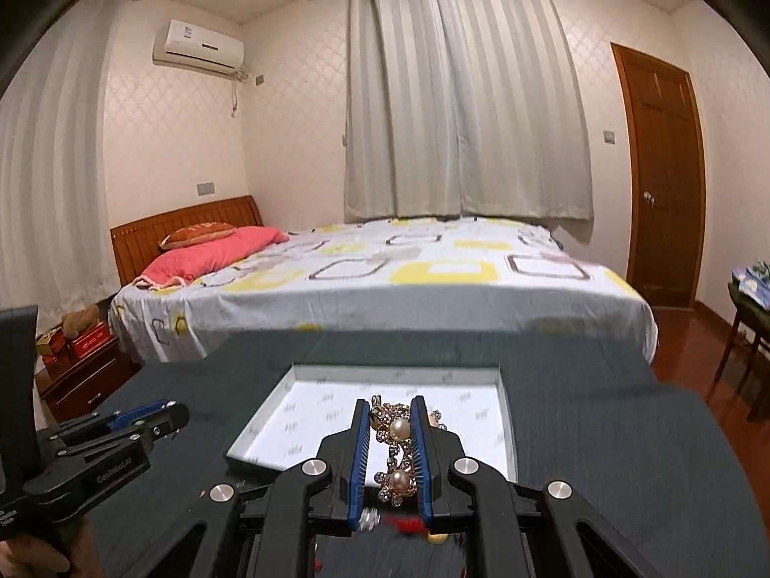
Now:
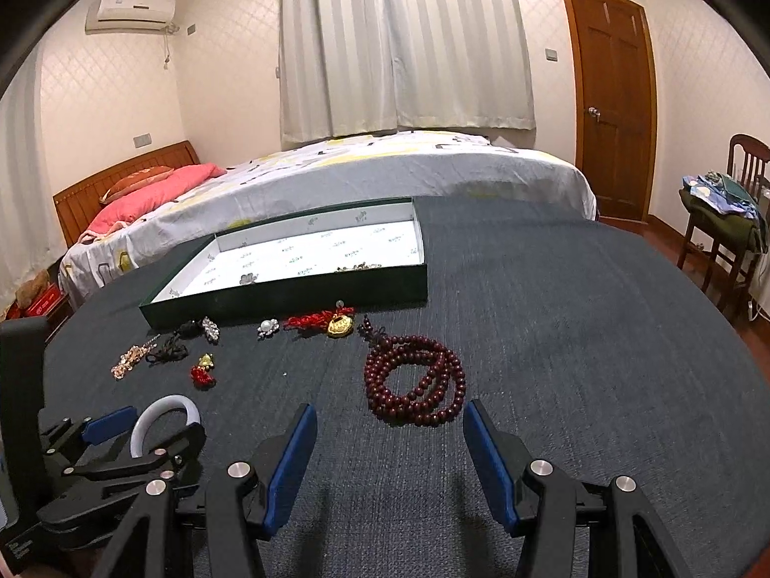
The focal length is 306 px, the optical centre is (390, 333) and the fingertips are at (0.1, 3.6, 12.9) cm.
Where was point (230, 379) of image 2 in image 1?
[336, 567]
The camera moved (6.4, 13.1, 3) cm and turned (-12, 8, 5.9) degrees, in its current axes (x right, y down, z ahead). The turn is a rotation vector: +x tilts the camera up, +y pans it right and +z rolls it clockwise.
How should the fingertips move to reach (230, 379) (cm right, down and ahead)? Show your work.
In image 1: (336, 567)
Lens distortion: too large to triangulate
Depth by eye ≈ 21.3 cm
Right of the camera ≈ -12.5 cm
Down from the camera ≈ 3.6 cm
Offset = (right, down, depth) − fingertips = (-12.5, 3.6, 21.3) − (0.1, 3.6, 12.9) = (-12.6, 0.0, 8.4) cm
Between the fingers? no
